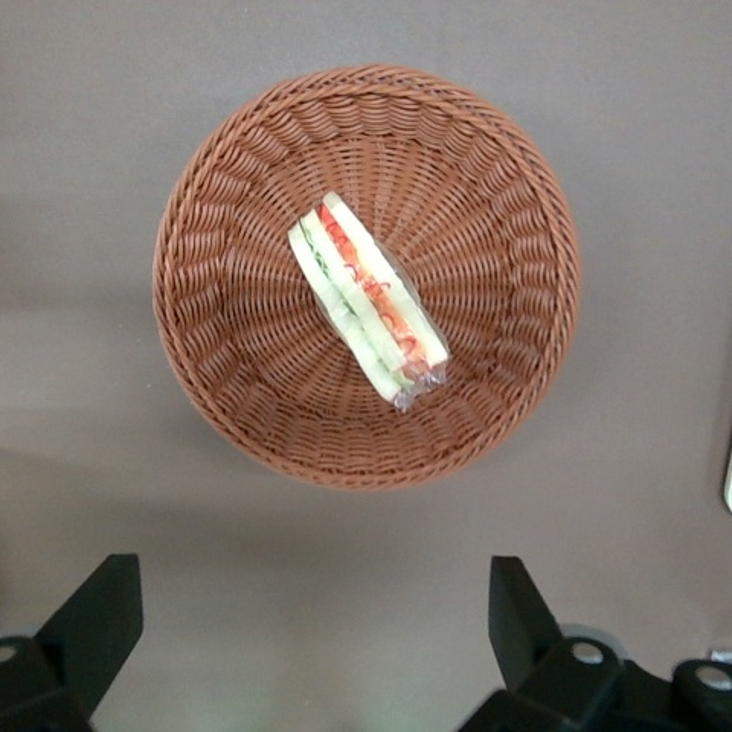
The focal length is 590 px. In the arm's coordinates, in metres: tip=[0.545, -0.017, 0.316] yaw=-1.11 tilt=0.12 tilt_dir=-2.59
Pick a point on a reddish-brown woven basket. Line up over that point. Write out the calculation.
Reddish-brown woven basket: pixel (449, 183)
Where the gripper would land: (341, 327)
Gap right in the image ≈ 0.080 m
Gap up in the image ≈ 0.107 m
Image right, in the arm's axes = (cos(yaw), sin(yaw)) = (cos(-1.11), sin(-1.11)) = (0.445, -0.896)
Image up, in the arm's axes = (-sin(yaw), cos(yaw)) = (0.896, 0.445)
Move = gap right × image right + gap up × image up = 0.080 × (0.445, -0.896) + 0.107 × (0.896, 0.445) = (0.131, -0.024) m
Target = tip + move = (0.545, -0.017) + (0.131, -0.024) = (0.676, -0.041) m
Length of the move = √(0.131² + (-0.024)²) = 0.133 m
Already lined up (within 0.02 m)? 0.133 ≥ 0.02, so no
